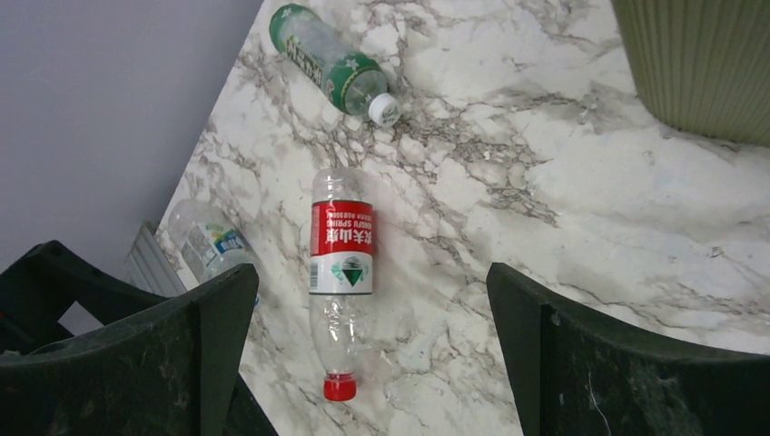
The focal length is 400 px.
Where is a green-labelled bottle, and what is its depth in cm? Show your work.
Position in the image: (346, 73)
Endpoints: (317, 85), (353, 48)
Size in pixels = sqrt((353 - 317)^2 + (85 - 48)^2) = 52 px
True size ≈ 5.5 cm
Distance from the camera = focal length * true size / size in pixels = 400 * 5.5 / 52 = 42.3 cm
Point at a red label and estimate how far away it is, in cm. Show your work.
Position in the image: (343, 218)
Endpoints: (311, 228), (372, 227)
Size in pixels = sqrt((372 - 311)^2 + (228 - 227)^2) = 61 px
True size ≈ 6.0 cm
Distance from the camera = focal length * true size / size in pixels = 400 * 6.0 / 61 = 39.3 cm
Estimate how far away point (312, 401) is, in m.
0.443
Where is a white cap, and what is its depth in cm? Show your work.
Position in the image: (383, 108)
Endpoints: (373, 99), (395, 121)
Size in pixels = sqrt((395 - 373)^2 + (121 - 99)^2) = 31 px
True size ≈ 3.1 cm
Distance from the camera = focal length * true size / size in pixels = 400 * 3.1 / 31 = 40.0 cm
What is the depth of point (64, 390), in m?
0.060
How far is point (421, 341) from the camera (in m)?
0.379
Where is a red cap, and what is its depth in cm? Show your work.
Position in the image: (340, 381)
Endpoints: (324, 387), (356, 387)
Size in pixels = 356 - 324 = 32 px
True size ≈ 3.0 cm
Distance from the camera = focal length * true size / size in pixels = 400 * 3.0 / 32 = 37.5 cm
